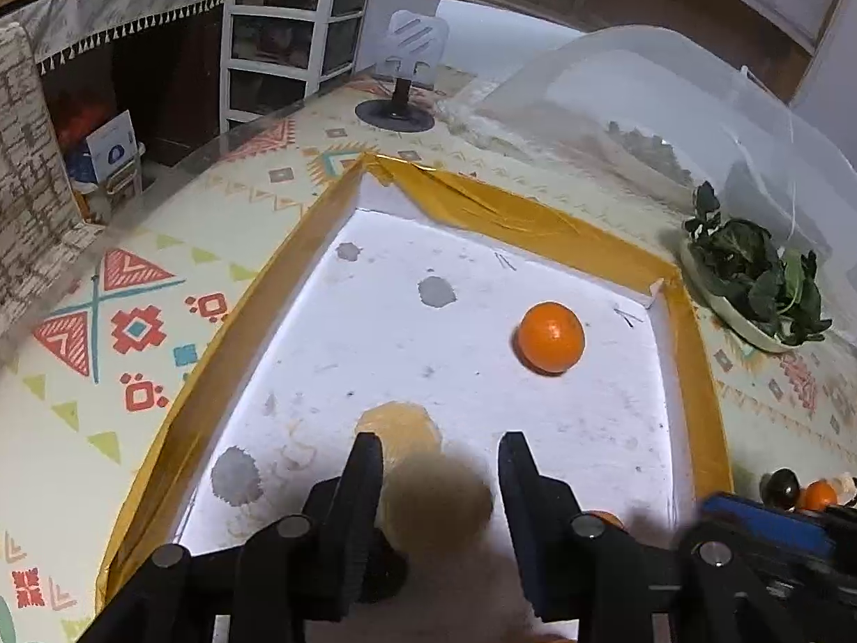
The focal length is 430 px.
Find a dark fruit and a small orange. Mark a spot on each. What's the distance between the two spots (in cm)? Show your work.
Dark fruit: at (780, 492), depth ~ 19.9 cm
Small orange: at (548, 337), depth ~ 21.0 cm
Gap in the image plane ~ 19.5 cm
Depth gap = 21.0 - 19.9 = 1.1 cm
Total distance = sqrt(gap in the image plane**2 + depth gap**2) = sqrt(19.5**2 + 1.1**2) = 19.5 cm
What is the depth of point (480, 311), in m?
0.25
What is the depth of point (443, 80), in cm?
51.4
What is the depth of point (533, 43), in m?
0.71
